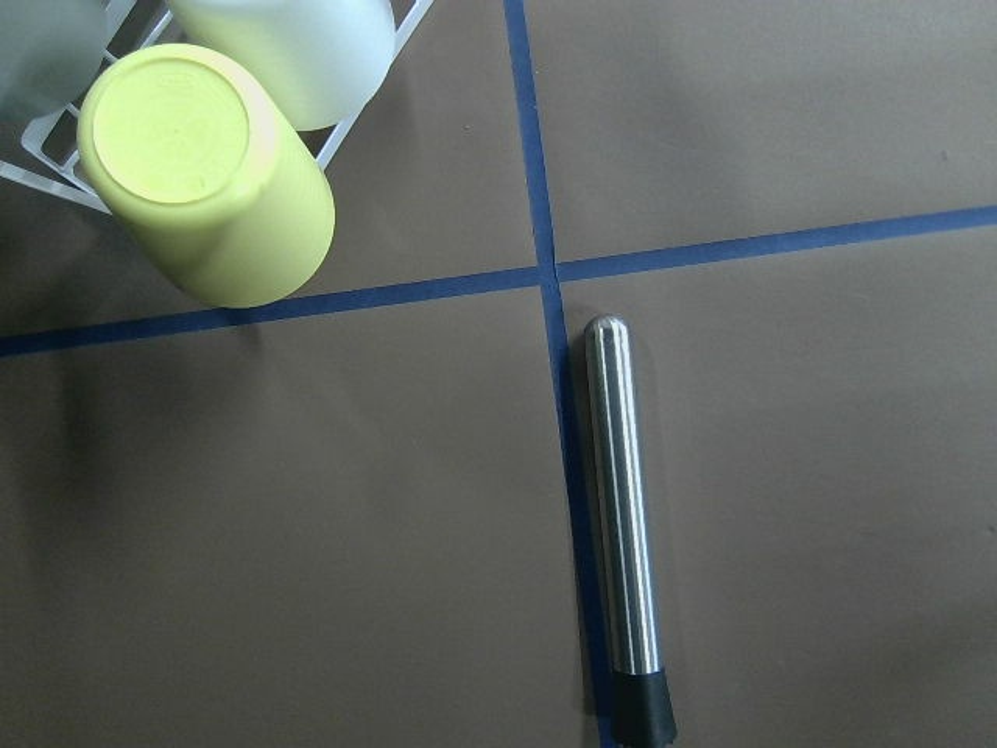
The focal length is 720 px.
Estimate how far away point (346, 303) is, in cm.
36.6
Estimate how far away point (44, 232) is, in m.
0.365
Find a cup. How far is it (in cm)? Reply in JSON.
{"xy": [192, 156], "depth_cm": 21.0}
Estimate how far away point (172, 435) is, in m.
0.367
